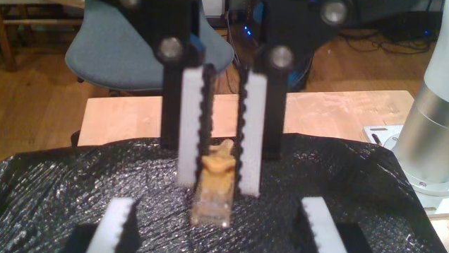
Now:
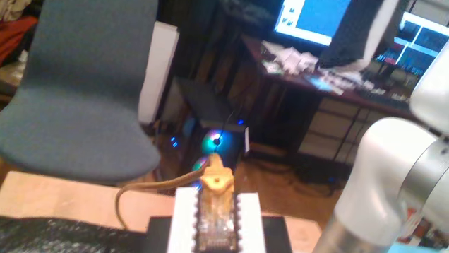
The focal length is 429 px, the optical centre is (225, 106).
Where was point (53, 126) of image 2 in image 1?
[125, 41]
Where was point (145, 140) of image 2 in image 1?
[216, 38]
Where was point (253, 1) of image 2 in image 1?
out of view
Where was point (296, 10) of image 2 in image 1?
out of view
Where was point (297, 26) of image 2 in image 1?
out of view
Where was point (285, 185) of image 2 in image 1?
[374, 50]
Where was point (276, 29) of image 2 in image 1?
out of view
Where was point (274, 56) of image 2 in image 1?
out of view
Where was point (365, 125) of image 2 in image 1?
out of view
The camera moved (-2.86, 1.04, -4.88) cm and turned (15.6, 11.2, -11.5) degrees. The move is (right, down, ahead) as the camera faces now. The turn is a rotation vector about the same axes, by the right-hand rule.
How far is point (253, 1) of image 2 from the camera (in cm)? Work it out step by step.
Same point in image 1: out of view, so can't triangulate
Depth by eye ≈ 223.4 cm
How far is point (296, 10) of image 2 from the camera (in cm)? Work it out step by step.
Same point in image 1: out of view, so can't triangulate
Depth by eye ≈ 186.3 cm
